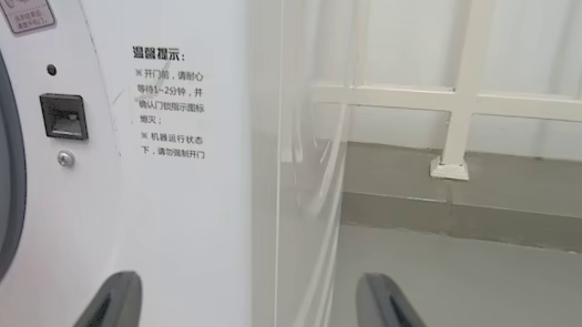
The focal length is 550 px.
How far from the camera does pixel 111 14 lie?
217 mm

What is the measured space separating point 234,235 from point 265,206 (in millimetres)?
24

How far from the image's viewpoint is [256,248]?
259 millimetres

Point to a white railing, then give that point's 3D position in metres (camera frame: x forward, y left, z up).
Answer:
[488, 102], at (1.174, -0.391, 0.119)

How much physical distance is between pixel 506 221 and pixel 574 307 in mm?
214

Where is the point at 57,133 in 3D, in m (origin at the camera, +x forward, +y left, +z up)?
(0.263, 0.117, 0.015)

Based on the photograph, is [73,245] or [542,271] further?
[542,271]

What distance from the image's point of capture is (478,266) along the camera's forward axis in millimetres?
1017

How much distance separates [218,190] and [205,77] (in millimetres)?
49

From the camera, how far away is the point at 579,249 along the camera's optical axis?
106.7 centimetres

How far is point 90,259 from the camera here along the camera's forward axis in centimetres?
28.9

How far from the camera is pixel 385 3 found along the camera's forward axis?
1226 millimetres

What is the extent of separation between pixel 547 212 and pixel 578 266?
0.369ft

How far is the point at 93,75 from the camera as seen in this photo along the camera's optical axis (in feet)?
0.814

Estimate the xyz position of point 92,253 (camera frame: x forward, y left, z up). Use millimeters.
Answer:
(287, 110, -49)

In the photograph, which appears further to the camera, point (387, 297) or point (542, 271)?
point (542, 271)

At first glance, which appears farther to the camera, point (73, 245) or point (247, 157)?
point (73, 245)

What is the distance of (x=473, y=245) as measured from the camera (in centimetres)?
108.5
